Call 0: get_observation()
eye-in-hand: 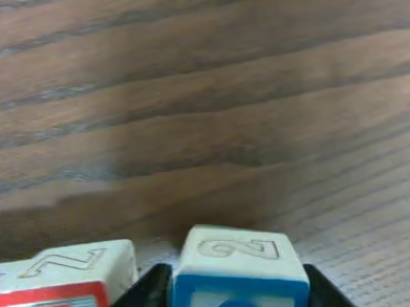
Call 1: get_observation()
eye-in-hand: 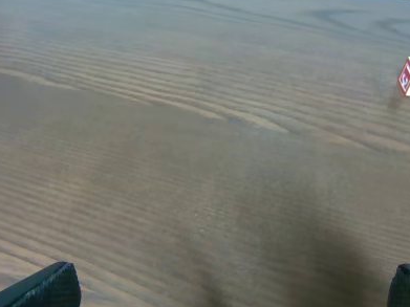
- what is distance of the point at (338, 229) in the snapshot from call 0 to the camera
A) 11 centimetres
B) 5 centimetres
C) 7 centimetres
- A
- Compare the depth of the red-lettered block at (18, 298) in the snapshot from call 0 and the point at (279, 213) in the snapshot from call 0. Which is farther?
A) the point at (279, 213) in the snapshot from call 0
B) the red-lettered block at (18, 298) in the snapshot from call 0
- A
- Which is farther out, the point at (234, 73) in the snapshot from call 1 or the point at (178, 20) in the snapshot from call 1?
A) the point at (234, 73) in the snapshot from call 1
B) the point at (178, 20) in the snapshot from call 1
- B
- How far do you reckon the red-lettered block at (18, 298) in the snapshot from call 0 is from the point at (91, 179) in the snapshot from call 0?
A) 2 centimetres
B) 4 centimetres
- B
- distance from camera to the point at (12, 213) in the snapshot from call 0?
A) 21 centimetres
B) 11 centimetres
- B
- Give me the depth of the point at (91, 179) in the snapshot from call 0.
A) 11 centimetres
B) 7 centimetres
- A
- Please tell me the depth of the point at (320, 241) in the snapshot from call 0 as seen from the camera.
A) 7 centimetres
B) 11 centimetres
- B
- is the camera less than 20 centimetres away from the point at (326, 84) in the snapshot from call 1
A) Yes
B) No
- B
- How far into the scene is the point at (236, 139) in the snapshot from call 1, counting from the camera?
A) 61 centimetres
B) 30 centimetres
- B
